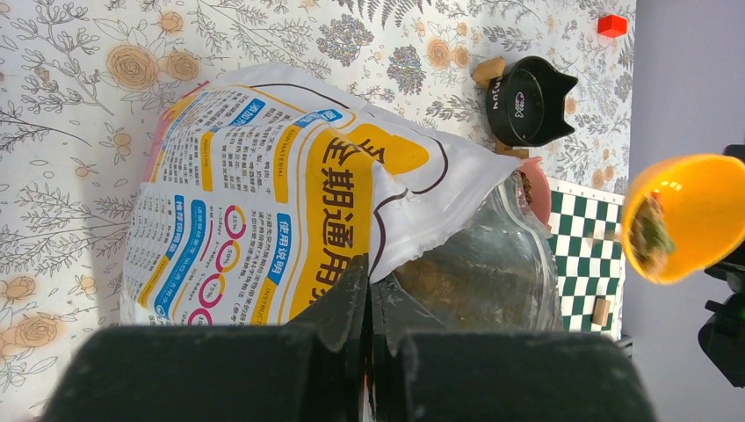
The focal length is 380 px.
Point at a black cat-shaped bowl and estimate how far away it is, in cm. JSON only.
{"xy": [526, 94], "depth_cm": 56.4}
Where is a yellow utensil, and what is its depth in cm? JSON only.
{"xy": [697, 182], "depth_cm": 17.7}
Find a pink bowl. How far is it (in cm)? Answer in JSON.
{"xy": [531, 163], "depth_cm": 53.3}
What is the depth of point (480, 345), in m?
0.033
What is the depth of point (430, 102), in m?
0.507
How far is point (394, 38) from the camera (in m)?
0.473
